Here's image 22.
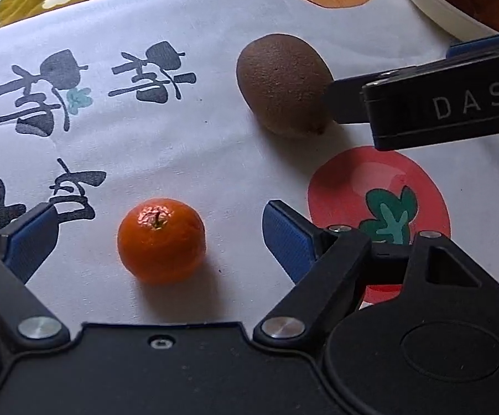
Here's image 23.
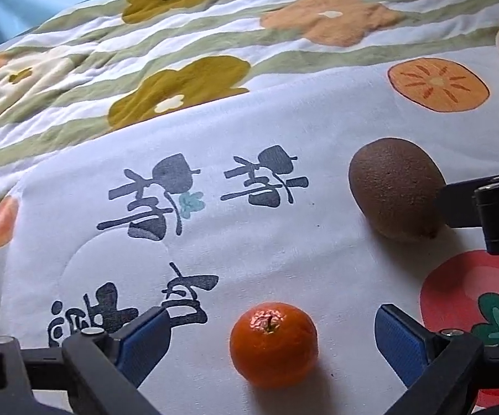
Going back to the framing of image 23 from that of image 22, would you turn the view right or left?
Left
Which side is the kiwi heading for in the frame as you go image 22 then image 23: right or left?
Right
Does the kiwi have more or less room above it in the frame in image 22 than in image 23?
Less
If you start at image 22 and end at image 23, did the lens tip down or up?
Up
